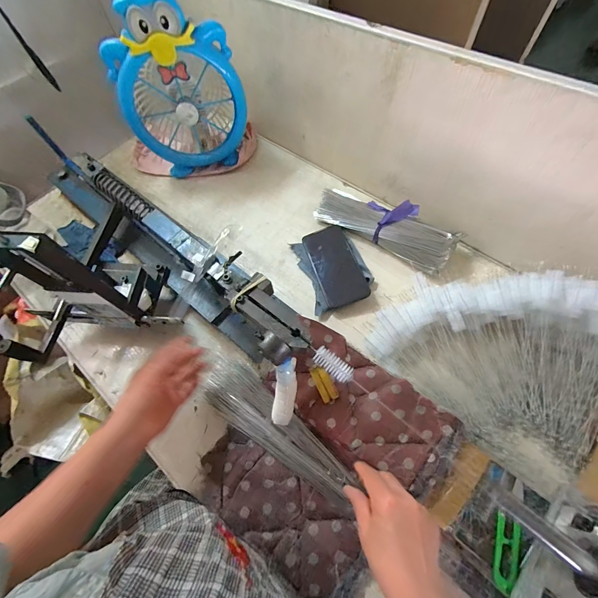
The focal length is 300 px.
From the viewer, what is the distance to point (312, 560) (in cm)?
36.8

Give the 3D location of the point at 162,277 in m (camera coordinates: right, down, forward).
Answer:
(-0.227, -0.036, 0.503)

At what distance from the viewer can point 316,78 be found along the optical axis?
0.534m

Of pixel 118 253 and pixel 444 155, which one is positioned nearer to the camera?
pixel 444 155

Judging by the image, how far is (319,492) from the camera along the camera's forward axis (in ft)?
1.315

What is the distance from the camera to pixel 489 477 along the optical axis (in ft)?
1.215

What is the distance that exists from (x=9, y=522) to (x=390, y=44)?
703 mm

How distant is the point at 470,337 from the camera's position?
0.464m

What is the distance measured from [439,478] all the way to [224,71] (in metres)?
0.730

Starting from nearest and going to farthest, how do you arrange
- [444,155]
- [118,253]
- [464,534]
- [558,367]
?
[464,534], [558,367], [444,155], [118,253]

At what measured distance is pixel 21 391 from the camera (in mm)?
548

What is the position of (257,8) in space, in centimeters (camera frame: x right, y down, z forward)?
(-6.9, -48.3, 50.2)

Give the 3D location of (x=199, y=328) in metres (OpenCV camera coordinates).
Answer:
(-0.175, 0.052, 0.531)

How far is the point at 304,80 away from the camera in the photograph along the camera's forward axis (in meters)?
0.557

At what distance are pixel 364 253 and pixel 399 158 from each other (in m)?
0.177

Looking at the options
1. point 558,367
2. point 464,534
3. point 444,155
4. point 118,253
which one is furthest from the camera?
point 118,253

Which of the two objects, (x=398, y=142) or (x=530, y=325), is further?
(x=398, y=142)

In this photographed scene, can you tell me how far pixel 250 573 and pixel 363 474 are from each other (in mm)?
151

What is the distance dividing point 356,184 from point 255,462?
1.808 feet

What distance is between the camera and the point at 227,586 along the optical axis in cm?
23.7

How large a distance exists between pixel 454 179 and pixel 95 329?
0.669 m

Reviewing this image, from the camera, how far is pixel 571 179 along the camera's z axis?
1.269 ft

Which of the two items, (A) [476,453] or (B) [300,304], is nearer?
(A) [476,453]
